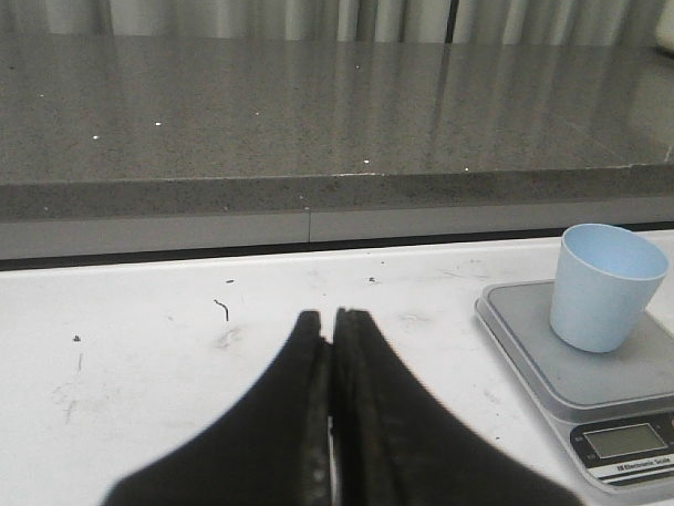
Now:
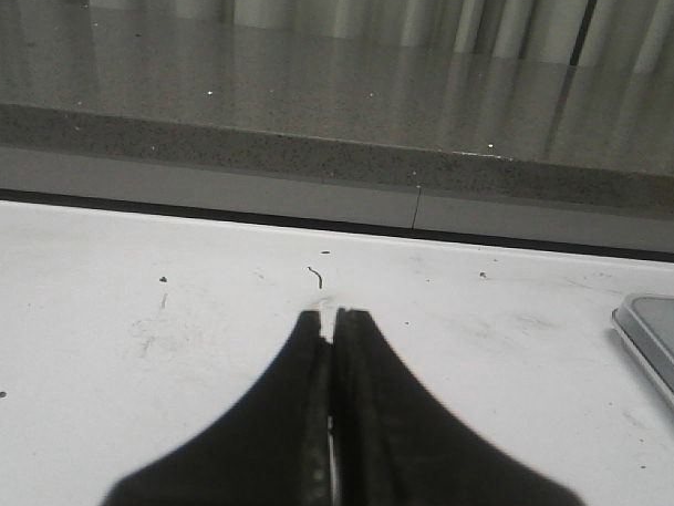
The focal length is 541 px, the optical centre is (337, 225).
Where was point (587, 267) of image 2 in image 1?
[460, 255]
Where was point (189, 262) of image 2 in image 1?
[100, 316]
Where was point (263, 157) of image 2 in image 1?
[158, 202]
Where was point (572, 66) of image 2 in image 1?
[448, 45]
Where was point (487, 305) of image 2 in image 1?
[375, 310]
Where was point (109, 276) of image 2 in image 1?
[22, 345]
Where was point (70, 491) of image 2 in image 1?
out of view
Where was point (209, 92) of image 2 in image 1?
[95, 136]
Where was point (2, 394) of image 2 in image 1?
out of view
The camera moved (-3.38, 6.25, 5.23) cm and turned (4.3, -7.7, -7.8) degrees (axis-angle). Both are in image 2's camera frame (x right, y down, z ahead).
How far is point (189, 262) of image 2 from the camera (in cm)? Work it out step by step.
In image 1: (100, 316)
Lens distortion: small
Corrected for the turn = (100, 316) rotated by (-4.3, 7.7, 7.8) degrees = (167, 325)
Parallax in y = 325 − 262 = 63 px
Pixels from centre = 325 − 225 = 100 px
Depth = (focal length × move down − pixels from centre × move ahead) ÷ parallax = (541 × 6.25 − 100 × 5.23) ÷ 63 = (3381.25 − 523) ÷ 63 = 2858.25 ÷ 63 = 45.4 cm
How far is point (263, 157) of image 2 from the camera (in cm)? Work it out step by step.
In image 1: (158, 202)
Lens distortion: small
Corrected for the turn = (158, 202) rotated by (-4.3, 7.7, 7.8) degrees = (238, 224)
Parallax in y = 224 − 157 = 67 px
Pixels from centre = 224 − 225 = -1 px
Depth = (focal length × move down − pixels from centre × move ahead) ÷ parallax = (541 × 6.25 − (-1) × 5.23) ÷ 67 = (3381.25 − (-5.23)) ÷ 67 = 3386.48 ÷ 67 = 50.5 cm
